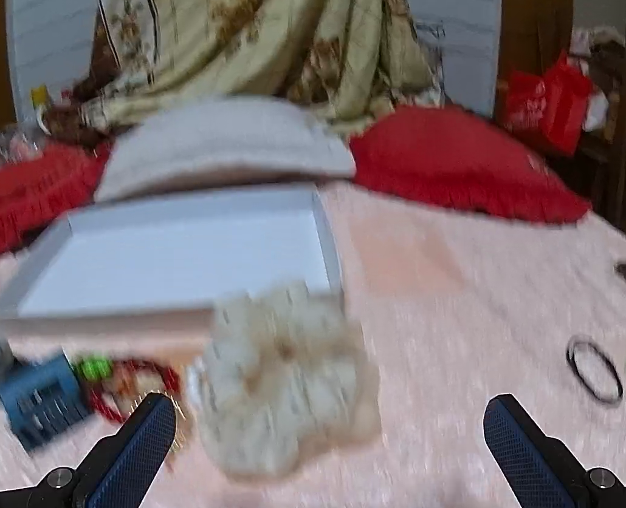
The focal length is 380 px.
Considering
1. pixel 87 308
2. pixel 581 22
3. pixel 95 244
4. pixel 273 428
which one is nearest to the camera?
pixel 273 428

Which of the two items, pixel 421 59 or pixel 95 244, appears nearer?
pixel 95 244

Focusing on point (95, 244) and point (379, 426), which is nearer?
point (379, 426)

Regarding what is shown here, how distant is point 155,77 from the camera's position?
931 millimetres

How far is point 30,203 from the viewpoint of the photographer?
0.406 m

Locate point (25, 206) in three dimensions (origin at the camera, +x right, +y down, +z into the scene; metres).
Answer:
(-0.394, -0.077, 0.402)

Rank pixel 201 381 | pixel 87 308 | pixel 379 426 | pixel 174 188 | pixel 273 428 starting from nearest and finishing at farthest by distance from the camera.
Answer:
pixel 273 428
pixel 379 426
pixel 201 381
pixel 87 308
pixel 174 188

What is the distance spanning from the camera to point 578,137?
904 millimetres

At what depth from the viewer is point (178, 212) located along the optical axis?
1.443ft

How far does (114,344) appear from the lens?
266mm

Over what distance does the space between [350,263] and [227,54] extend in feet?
2.755

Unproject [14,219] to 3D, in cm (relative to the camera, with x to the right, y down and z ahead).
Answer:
(-40.7, -6.0, 39.1)

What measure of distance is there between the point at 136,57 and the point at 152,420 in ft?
3.889

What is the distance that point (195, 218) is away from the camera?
444 millimetres

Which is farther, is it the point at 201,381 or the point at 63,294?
the point at 63,294

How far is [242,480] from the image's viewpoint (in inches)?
6.87

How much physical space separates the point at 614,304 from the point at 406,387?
26.0cm

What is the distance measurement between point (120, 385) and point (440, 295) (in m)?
0.264

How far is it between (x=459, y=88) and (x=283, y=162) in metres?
0.986

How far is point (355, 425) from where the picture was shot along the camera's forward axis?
0.198 metres

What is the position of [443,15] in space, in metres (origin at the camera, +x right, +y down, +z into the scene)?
(0.421, -0.810, 1.013)

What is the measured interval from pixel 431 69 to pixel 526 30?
0.447 metres

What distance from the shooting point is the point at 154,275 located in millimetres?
347
